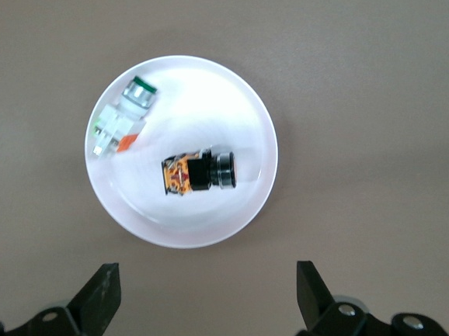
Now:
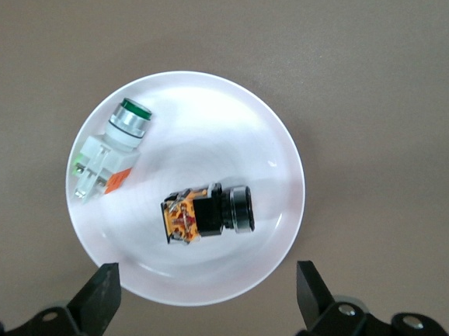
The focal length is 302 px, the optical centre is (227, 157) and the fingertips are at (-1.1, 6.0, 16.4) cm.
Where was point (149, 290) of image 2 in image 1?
[149, 234]
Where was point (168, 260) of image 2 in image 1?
[165, 211]
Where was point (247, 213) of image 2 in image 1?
[230, 173]
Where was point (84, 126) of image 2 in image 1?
[102, 96]
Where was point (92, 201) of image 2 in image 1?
[106, 159]
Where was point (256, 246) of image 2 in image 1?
[237, 203]
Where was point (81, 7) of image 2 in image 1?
out of view
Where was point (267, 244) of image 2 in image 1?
[246, 202]
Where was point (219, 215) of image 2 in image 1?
[207, 173]
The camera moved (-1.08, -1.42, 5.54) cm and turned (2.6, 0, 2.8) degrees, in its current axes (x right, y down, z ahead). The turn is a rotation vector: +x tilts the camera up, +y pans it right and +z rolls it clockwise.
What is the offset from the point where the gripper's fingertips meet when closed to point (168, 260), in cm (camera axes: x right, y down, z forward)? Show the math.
In image 1: (165, 211)
Lens distortion: small
With the camera's turn undone = (165, 211) rotated by (-2.6, 0, -2.8) degrees = (167, 228)
Shift in y = 228 − 260 = -32 px
Pixels from centre = 228 − 157 = 71 px
Depth = (focal length × move down − pixels from centre × move ahead) ÷ shift = (302 × (-1.42) − 71 × 5.54) ÷ (-32) = (-428.84 − 393.34) ÷ (-32) = -822.18 ÷ (-32) = 25.7 cm
Right of the camera = (x − centre x) × depth ÷ focal length = (168 − 227) × 25.7 ÷ 302 = -5.0 cm
Down from the camera = (y − centre y) × depth ÷ focal length = (260 − 157) × 25.7 ÷ 302 = 8.8 cm
Offset = (right, down, depth) − fingertips = (-5.0, 8.8, 25.7) − (-1.1, 6.0, 16.4) = (-3.9, 2.8, 9.3) cm
Is that point where the fingertips would close? no
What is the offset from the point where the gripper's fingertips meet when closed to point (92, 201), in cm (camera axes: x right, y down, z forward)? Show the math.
In image 1: (106, 159)
Lens distortion: small
With the camera's turn undone = (106, 159) rotated by (-2.6, 0, -2.8) degrees = (106, 179)
Shift in y = 179 − 201 = -22 px
Pixels from centre = 179 − 157 = 22 px
Depth = (focal length × move down − pixels from centre × move ahead) ÷ shift = (302 × (-1.42) − 22 × 5.54) ÷ (-22) = (-428.84 − 121.88) ÷ (-22) = -550.72 ÷ (-22) = 25.0 cm
Right of the camera = (x − centre x) × depth ÷ focal length = (92 − 227) × 25.0 ÷ 302 = -11.2 cm
Down from the camera = (y − centre y) × depth ÷ focal length = (201 − 157) × 25.0 ÷ 302 = 3.6 cm
Offset = (right, down, depth) − fingertips = (-11.2, 3.6, 25.0) − (-1.1, 6.0, 16.4) = (-10.1, -2.4, 8.6) cm
Is that point where the fingertips would close? no
